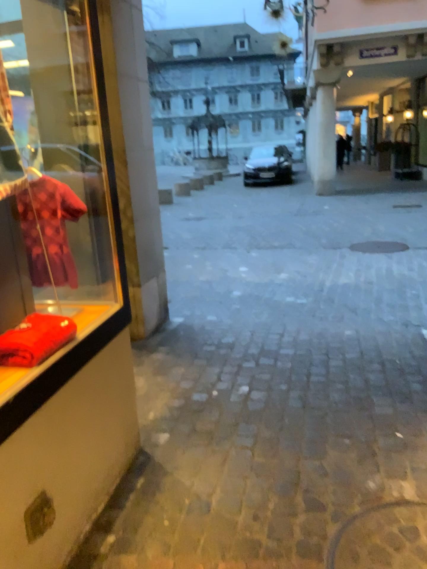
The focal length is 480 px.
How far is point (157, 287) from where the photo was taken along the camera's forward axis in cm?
357

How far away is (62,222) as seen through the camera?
1969 millimetres

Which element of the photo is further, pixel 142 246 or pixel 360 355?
pixel 142 246

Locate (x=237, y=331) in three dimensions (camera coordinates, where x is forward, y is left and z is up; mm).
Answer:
(3434, -183, -382)

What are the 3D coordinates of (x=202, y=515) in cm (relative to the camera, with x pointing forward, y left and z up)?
(172, 4, -86)

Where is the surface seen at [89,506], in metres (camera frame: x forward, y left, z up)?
(1.72, 0.45, -0.83)

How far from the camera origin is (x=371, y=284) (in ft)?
14.5

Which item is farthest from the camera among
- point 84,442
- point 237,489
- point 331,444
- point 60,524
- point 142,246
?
point 142,246

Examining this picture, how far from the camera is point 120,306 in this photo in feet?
6.47

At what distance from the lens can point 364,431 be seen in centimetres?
215

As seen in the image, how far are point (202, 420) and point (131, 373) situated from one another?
0.48 metres

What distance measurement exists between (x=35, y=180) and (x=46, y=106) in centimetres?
161

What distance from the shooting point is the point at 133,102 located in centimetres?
301

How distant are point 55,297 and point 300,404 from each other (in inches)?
51.1

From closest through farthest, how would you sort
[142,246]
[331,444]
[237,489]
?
[237,489] → [331,444] → [142,246]

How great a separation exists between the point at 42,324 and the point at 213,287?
3.10 metres

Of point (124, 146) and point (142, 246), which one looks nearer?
point (124, 146)

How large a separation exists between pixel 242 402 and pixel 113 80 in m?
2.05

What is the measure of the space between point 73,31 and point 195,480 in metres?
2.66

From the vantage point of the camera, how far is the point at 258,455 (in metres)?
2.03

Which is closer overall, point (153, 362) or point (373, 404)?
point (373, 404)

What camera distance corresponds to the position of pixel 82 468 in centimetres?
166

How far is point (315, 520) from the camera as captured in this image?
1.67m
